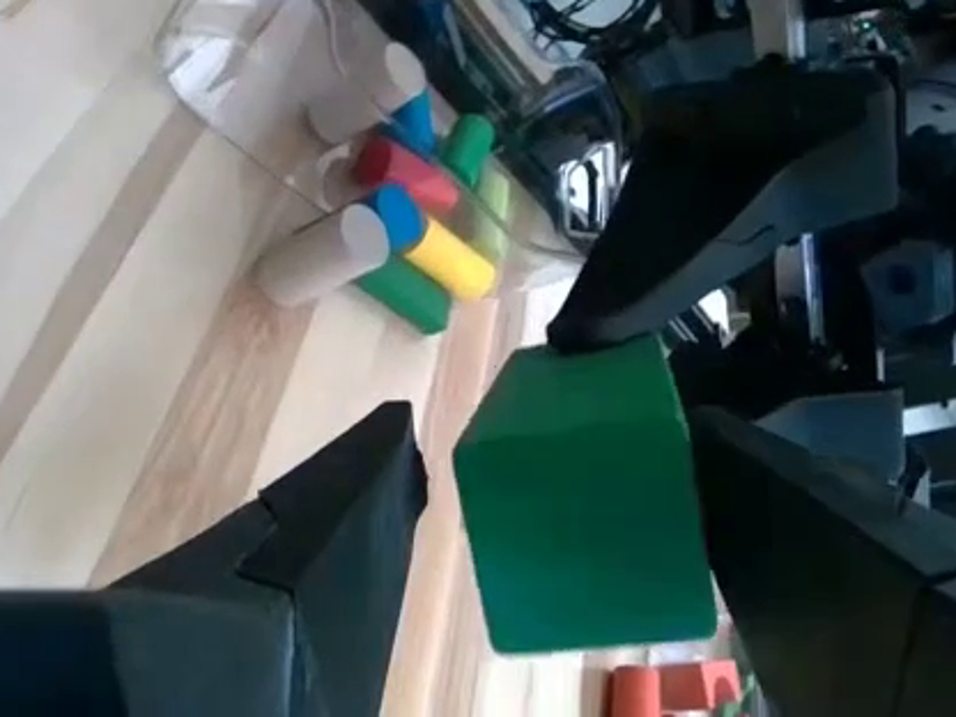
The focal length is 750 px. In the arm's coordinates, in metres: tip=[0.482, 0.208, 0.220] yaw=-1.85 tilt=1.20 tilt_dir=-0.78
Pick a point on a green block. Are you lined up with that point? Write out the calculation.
Green block: at (573, 456)
Going straight down, the gripper lands at: (560, 436)
Offset right in the image ≈ -0.008 m
Offset up in the image ≈ -0.008 m
Image right, in the arm's axes = (cos(yaw), sin(yaw)) = (cos(-1.85), sin(-1.85)) = (-0.276, -0.961)
Image up, in the arm's axes = (-sin(yaw), cos(yaw)) = (0.961, -0.276)
Move = offset right × image right + offset up × image up = -0.008 × (-0.276, -0.961) + (-0.008) × (0.961, -0.276) = (-0.005, 0.010) m
Goal = tip + move = (0.482, 0.208) + (-0.005, 0.010) = (0.477, 0.218) m
Length of the move = √((-0.005)² + 0.010²) = 0.011 m
Lined up (within 0.02 m)? 0.011 < 0.02, so yes
